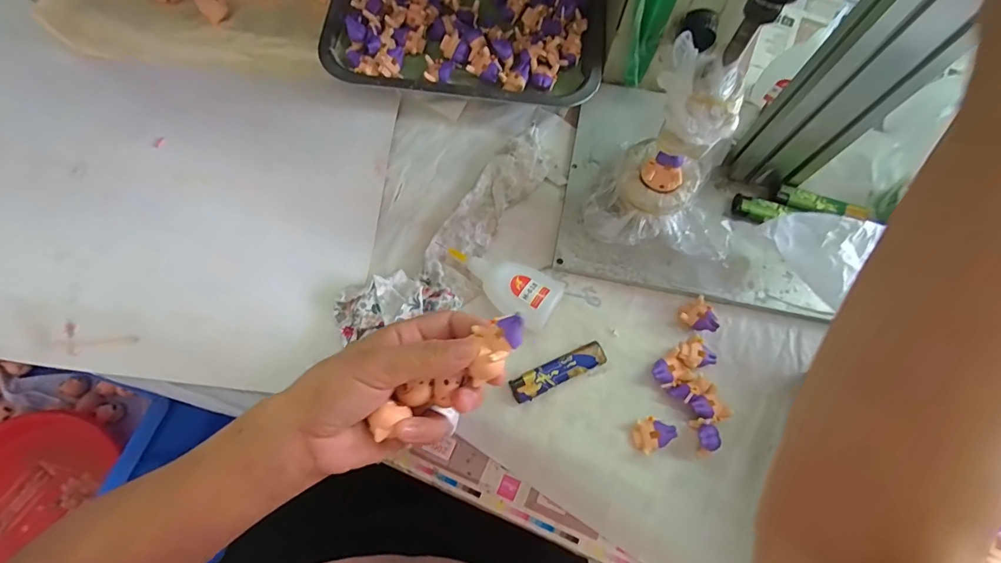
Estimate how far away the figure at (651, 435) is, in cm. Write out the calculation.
Edge pixels: (630, 434), (677, 434)
True span ≈ 3.7 cm
Span in the image = 677 - 630 = 47 px
Focal length ≈ 440 px
Distance = focal length · true span / span in the image = 440 · 3.7 / 47 = 34.6 cm
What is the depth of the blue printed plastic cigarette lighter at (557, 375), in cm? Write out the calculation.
Edge pixels: (511, 394), (602, 348)
True span ≈ 8.2 cm
Span in the image = √((602 - 511)² + (394 - 348)²) = 102 px
Distance = focal length · true span / span in the image = 440 · 8.2 / 102 = 35.4 cm
